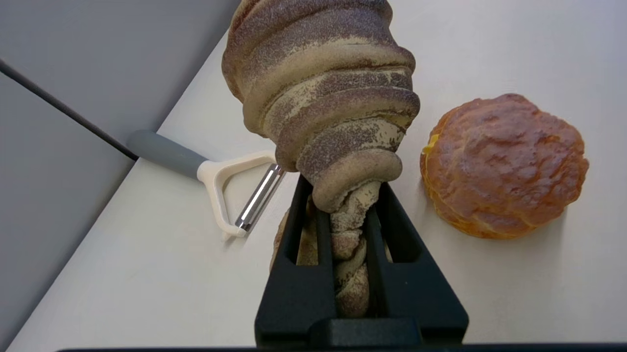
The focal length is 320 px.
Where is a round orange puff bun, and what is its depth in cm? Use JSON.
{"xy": [503, 164], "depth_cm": 13.4}
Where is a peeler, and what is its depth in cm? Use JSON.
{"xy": [149, 144], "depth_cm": 26.7}
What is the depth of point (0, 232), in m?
0.215
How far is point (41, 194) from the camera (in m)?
0.231
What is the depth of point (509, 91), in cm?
21.7
